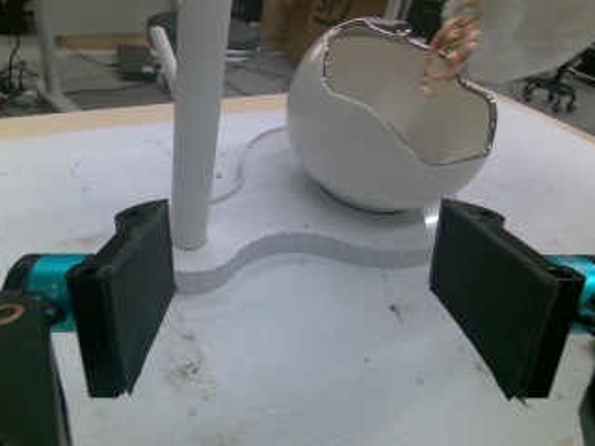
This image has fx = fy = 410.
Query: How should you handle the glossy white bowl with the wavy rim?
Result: Grip it gently and keep it steady, since it may be breakable.
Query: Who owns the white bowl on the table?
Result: I can't tell from the photo.
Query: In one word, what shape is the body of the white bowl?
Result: Round
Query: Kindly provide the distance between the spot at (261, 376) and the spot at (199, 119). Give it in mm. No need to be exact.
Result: Measured point to point, the spot at (261, 376) and the spot at (199, 119) are 117 millimeters apart.
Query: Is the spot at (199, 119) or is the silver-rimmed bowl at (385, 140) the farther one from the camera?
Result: Of the spot at (199, 119) and the silver-rimmed bowl at (385, 140), the more remote from the camera is the silver-rimmed bowl.
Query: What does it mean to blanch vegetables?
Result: Boil briefly, then cool in ice water
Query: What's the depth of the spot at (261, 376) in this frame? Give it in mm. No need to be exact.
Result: Relative to the camera, the spot at (261, 376) sits at a depth of 179 millimeters.
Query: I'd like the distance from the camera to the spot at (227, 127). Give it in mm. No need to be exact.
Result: The depth of the spot at (227, 127) is 366 millimeters.
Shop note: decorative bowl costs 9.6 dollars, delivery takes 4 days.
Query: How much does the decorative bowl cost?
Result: 9.6 dollars
